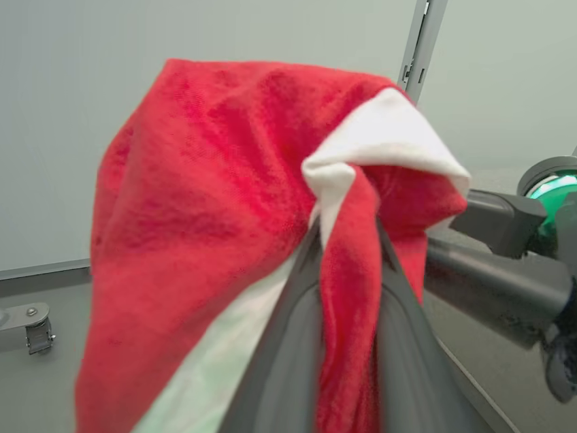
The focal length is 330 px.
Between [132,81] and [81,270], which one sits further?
[81,270]

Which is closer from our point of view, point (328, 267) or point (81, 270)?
point (328, 267)

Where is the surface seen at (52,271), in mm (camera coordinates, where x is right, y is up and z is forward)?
(-447, -104, 690)

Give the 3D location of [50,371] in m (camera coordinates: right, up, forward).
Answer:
(-0.386, -0.253, 0.589)

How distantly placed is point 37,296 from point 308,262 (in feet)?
2.684

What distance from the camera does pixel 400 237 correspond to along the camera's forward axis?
0.320 feet

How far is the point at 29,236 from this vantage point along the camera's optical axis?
2.088 ft

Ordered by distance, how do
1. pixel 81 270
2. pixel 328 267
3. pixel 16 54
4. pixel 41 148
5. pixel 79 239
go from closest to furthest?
1. pixel 328 267
2. pixel 16 54
3. pixel 41 148
4. pixel 79 239
5. pixel 81 270

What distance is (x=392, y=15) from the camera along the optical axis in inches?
25.07

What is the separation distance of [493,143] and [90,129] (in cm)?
105.4

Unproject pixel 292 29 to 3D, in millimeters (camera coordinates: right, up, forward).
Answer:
(8, 339, 589)

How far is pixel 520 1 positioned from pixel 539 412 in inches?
34.87

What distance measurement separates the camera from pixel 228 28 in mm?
556

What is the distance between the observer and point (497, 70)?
808mm

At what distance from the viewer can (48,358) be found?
0.608 m

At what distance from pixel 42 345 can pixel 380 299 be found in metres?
0.685

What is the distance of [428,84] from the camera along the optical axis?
76.2cm

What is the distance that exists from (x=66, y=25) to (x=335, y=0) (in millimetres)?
425

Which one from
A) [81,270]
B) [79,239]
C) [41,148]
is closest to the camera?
[41,148]

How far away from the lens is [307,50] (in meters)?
0.620

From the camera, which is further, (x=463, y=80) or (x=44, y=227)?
(x=463, y=80)

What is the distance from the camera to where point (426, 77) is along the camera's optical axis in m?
0.747

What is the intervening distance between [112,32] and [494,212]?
58.1 centimetres
